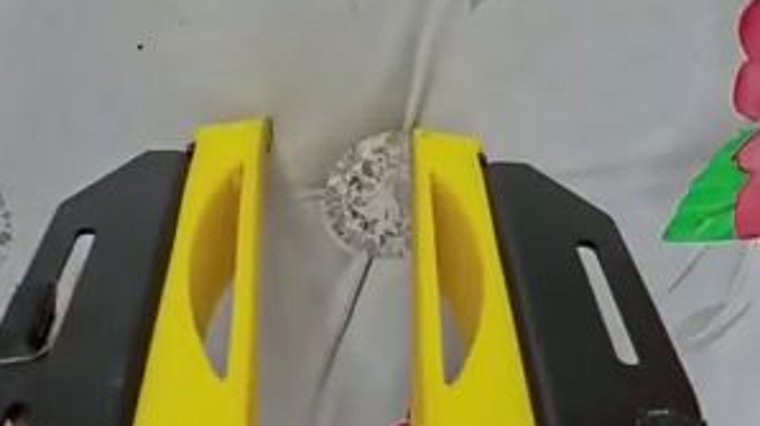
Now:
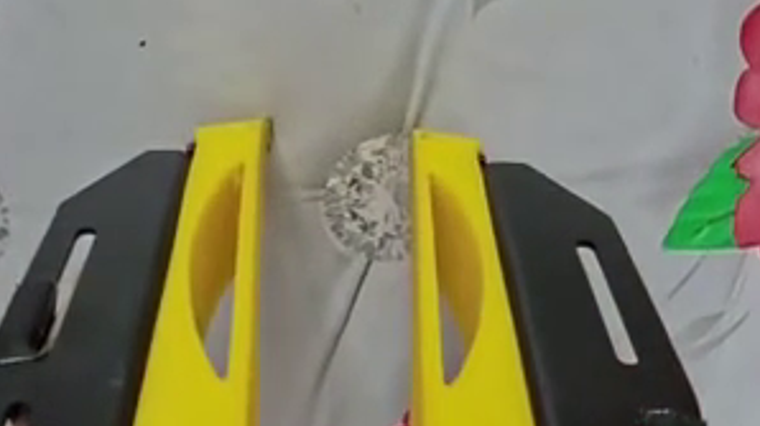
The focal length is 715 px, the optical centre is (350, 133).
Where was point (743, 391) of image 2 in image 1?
[743, 383]
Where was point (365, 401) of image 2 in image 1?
[368, 399]
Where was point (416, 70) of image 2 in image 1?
[414, 68]
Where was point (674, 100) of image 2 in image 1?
[673, 94]
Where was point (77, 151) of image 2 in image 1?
[77, 155]
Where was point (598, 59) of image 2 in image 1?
[596, 54]
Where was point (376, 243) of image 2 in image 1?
[377, 241]
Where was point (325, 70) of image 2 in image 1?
[322, 69]
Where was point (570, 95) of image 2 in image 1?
[568, 90]
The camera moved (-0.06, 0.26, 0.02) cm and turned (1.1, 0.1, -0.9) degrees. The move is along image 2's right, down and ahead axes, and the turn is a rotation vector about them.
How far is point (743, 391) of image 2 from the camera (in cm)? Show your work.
Same point in image 1: (743, 383)
Lens distortion: too large to triangulate
Estimated depth: about 16.8 cm
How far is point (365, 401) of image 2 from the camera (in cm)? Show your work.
Same point in image 1: (368, 399)
Lens distortion: too large to triangulate
Estimated depth: about 16.6 cm
